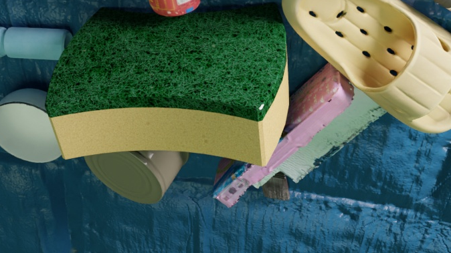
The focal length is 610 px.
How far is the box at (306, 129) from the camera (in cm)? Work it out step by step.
Endpoints: (215, 198), (355, 89)
Physical size ≈ 22.5 cm
Size in pixels = sqrt((355 - 215)^2 + (198 - 89)^2) = 177 px
Distance from the camera = focal length * physical size / size in pixels = 610 * 22.5 / 177 = 77.5 cm
